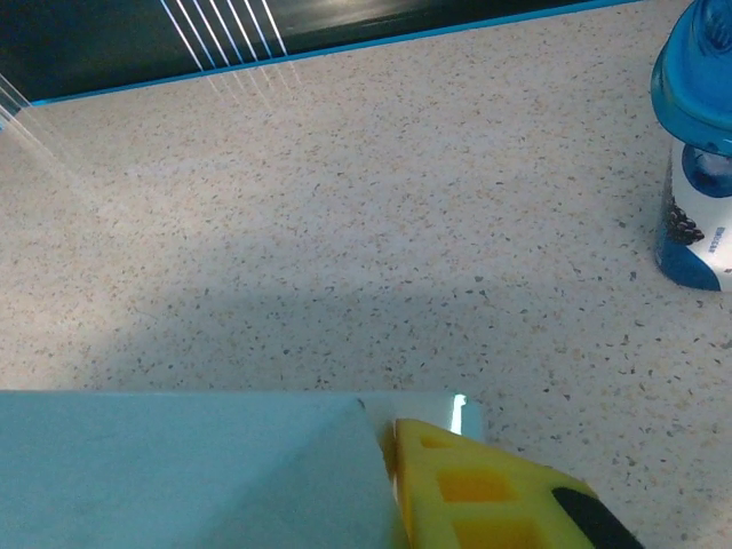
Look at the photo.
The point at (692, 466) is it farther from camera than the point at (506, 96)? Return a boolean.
false

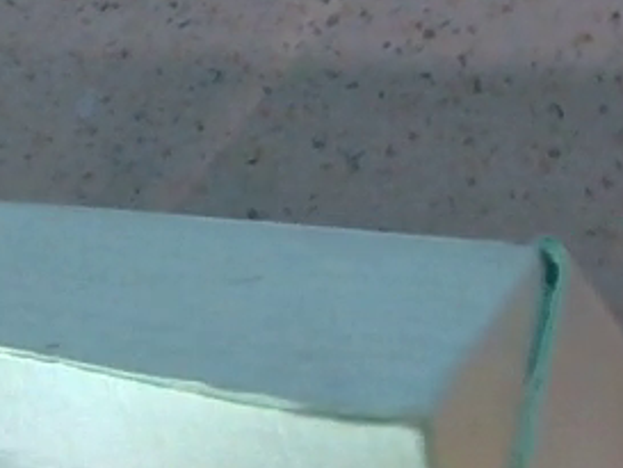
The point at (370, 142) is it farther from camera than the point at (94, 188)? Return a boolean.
false

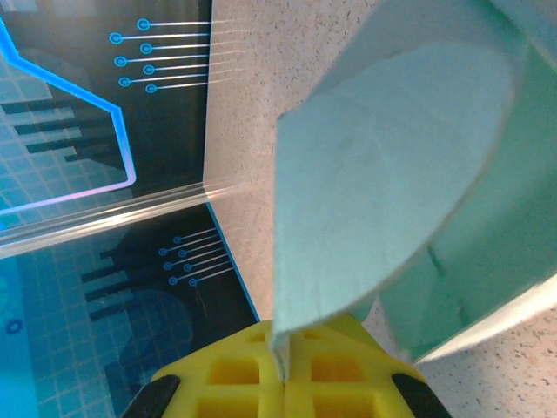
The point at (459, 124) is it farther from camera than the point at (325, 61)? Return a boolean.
false

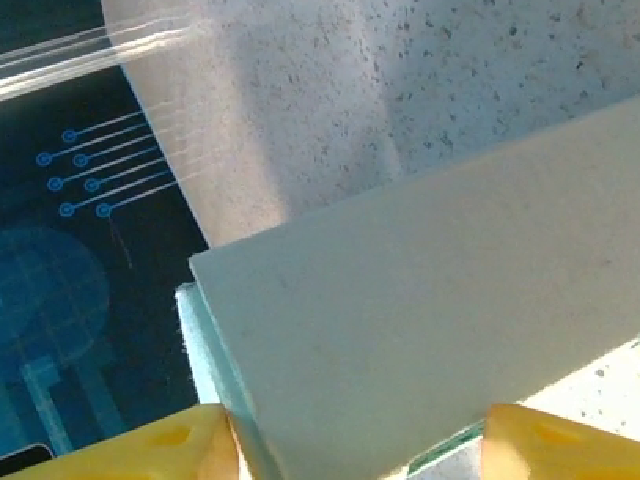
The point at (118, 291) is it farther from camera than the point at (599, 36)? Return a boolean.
true

